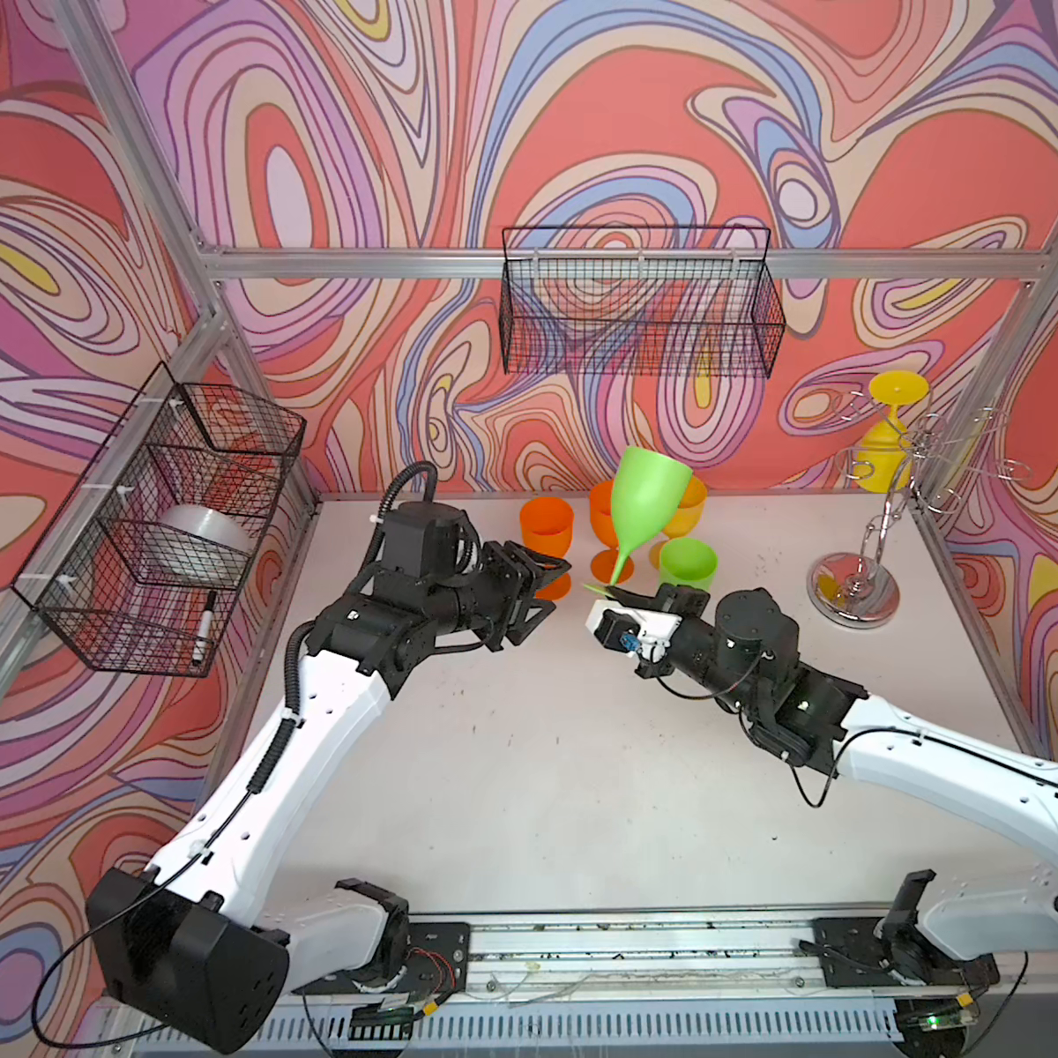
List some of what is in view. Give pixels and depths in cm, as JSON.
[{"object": "silver tape roll", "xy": [189, 543], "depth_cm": 71.0}]
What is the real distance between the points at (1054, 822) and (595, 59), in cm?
89.7
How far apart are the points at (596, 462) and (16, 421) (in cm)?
83.2
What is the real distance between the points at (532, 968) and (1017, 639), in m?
0.87
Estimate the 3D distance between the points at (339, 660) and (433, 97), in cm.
71.4
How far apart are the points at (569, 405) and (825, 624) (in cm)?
57.3
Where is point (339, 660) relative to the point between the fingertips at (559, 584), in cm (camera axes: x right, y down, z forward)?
-15.8, 4.8, -23.9
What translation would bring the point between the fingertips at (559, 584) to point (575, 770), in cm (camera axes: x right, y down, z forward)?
1.5, 26.3, 15.9
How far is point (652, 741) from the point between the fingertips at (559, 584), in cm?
32.4
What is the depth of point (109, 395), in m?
0.76
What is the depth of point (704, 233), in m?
0.93
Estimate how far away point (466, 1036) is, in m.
0.70
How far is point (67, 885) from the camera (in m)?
0.68
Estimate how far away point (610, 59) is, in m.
0.77
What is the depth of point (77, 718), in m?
0.71
